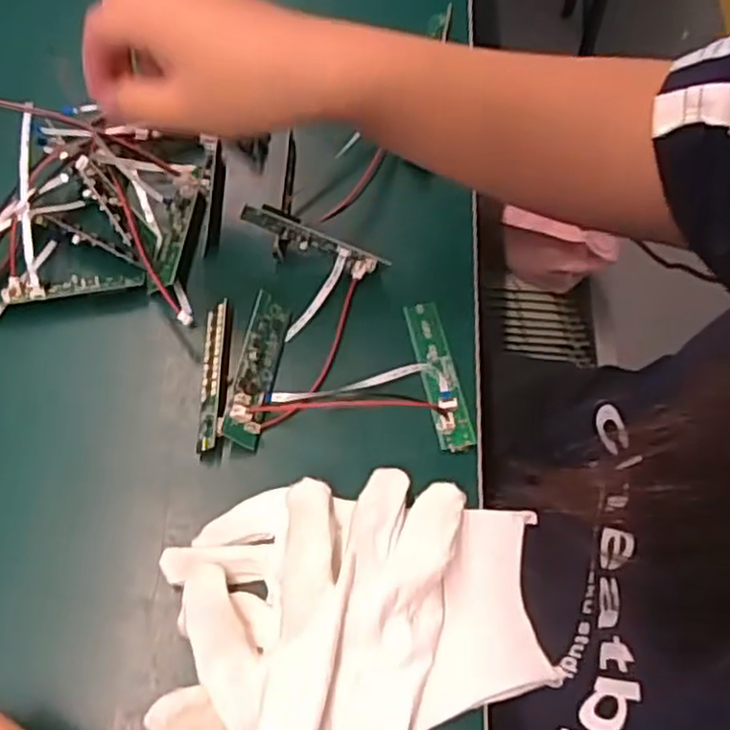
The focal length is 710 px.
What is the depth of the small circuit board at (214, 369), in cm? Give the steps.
Edge pixels: (220, 301), (208, 457)
Real span ≈ 8.1 cm
Span in pixels = √((220 − 208)² + (457 − 301)²) = 156 px
Depth = focal length × real span ÷ span in pixels = 710 × 8.1 ÷ 156 = 36.9 cm
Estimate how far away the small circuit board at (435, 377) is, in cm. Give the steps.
Edge pixels: (421, 303), (463, 451)
Real span ≈ 7.9 cm
Span in pixels = √((463 − 421)² + (451 − 303)²) = 154 px
Depth = focal length × real span ÷ span in pixels = 710 × 7.9 ÷ 154 = 36.4 cm
